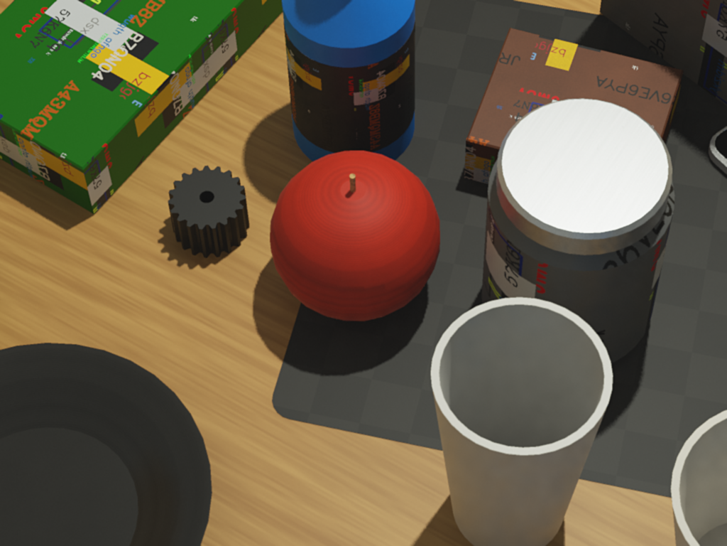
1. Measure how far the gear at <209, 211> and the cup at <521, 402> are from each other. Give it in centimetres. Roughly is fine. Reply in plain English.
Looks like 18 centimetres.
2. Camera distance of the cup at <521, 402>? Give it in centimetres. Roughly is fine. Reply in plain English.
76 centimetres.
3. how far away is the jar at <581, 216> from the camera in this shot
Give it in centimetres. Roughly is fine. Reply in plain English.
Approximately 73 centimetres.
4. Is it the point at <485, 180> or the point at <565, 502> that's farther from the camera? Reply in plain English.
The point at <485, 180>, by depth.
